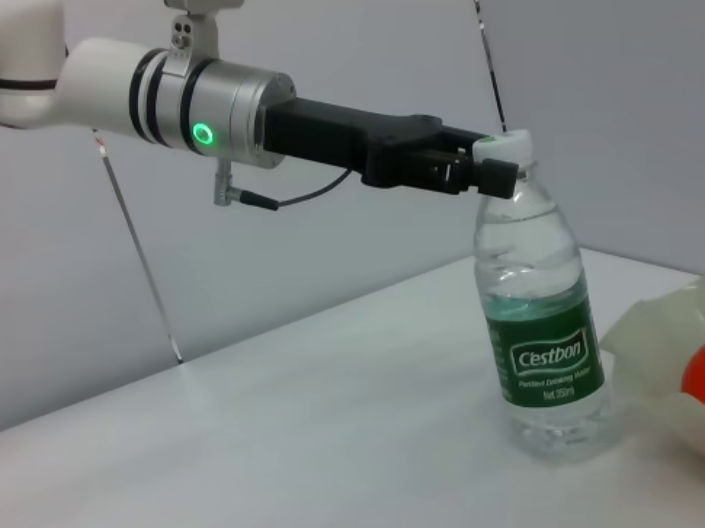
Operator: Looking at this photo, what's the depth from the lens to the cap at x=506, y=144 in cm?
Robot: ~46.8 cm
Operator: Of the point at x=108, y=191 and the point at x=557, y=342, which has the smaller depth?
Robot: the point at x=557, y=342
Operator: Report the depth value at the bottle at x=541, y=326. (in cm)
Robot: ~47.4 cm
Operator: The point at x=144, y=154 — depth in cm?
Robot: ~85.8 cm
